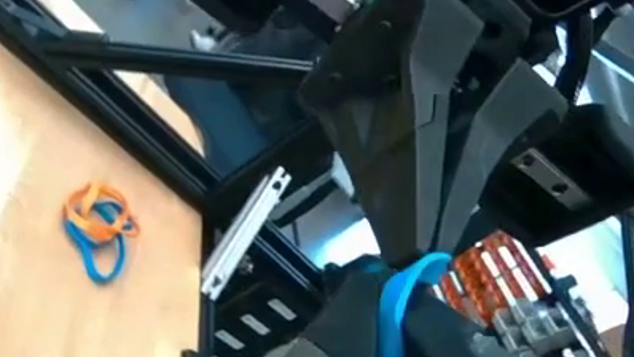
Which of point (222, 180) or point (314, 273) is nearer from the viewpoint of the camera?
point (222, 180)

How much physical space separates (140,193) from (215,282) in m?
0.111

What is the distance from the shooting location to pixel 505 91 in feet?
0.523

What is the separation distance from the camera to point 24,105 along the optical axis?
0.415 m

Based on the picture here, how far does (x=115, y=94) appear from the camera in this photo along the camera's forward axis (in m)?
0.519

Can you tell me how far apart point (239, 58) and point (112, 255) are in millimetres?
207

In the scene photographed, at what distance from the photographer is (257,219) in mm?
530

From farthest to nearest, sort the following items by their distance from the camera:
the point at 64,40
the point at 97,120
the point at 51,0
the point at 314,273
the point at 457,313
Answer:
the point at 314,273 > the point at 51,0 > the point at 97,120 > the point at 64,40 > the point at 457,313

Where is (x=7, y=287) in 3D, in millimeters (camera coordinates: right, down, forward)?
(-184, 65, 303)

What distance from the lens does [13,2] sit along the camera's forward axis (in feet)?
1.484

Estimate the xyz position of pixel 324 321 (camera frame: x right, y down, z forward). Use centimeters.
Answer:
(0.1, 2.2, 7.7)

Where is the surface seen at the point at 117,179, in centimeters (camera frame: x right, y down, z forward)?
(-18.1, 0.1, 46.8)

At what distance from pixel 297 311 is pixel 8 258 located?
40.3 cm

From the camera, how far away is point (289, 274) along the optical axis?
25.16 inches

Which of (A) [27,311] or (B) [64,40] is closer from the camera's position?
(A) [27,311]

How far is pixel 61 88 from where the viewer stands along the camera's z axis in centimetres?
46.5

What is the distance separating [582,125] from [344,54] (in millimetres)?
94

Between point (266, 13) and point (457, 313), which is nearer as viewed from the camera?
point (457, 313)

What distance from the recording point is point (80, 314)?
0.339 metres

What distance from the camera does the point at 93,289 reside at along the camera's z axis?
363 mm

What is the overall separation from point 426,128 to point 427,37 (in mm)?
27

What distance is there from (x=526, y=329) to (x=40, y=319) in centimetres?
335.4

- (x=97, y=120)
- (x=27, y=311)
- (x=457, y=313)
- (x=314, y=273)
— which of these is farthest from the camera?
(x=314, y=273)
